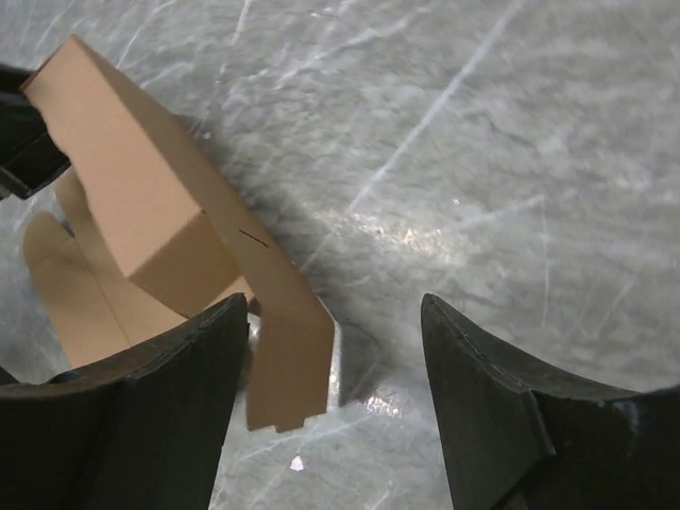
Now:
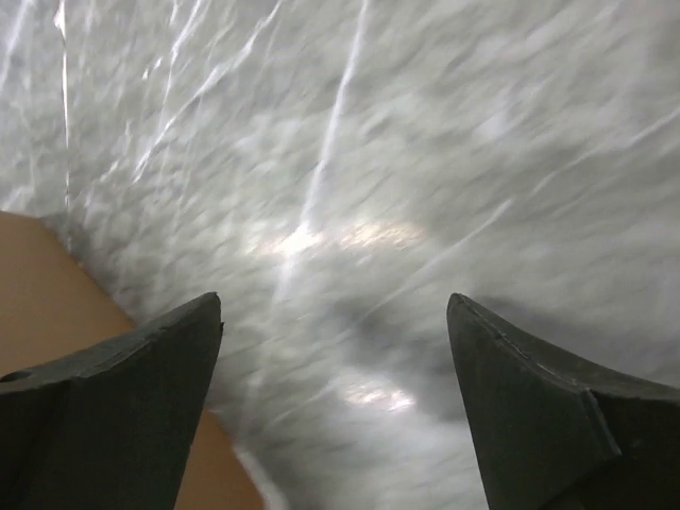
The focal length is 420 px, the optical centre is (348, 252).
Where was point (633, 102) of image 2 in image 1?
[655, 160]
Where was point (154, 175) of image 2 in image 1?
[292, 89]
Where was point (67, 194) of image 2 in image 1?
[218, 80]
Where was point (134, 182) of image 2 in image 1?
[274, 89]
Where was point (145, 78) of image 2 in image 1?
[313, 15]
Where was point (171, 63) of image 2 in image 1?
[338, 12]
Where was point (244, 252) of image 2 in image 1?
[339, 167]
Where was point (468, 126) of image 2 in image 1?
[533, 137]
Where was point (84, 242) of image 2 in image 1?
[217, 119]
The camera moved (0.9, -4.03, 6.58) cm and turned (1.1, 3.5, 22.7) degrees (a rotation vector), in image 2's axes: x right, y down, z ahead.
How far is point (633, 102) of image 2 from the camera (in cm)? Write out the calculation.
Match in image 1: (655, 160)
Lens distortion: small
Corrected for the turn = (655, 160) rotated by (-1.1, -3.5, -22.7) degrees = (562, 70)
Shift in x = 562 − 633 = -71 px
Pixels from centre = 562 − 348 = 214 px
Depth = (focal length × move right − pixels from centre × move ahead) / shift = (420 × 0.9 − 214 × 6.58) / (-71) = (378 − 1408.12) / (-71) = -1030.12 / (-71) = 14.5 cm
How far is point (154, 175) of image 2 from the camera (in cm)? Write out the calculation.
Match in image 1: (292, 89)
Lens distortion: small
Corrected for the turn = (292, 89) rotated by (-1.1, -3.5, -22.7) degrees = (209, 135)
Shift in x = 209 − 154 = 55 px
Pixels from centre = 209 − 348 = -139 px
Depth = (focal length × move right − pixels from centre × move ahead) / shift = (420 × 0.9 − (-139) × 6.58) / 55 = (378 − (-914.62)) / 55 = 1292.62 / 55 = 23.5 cm
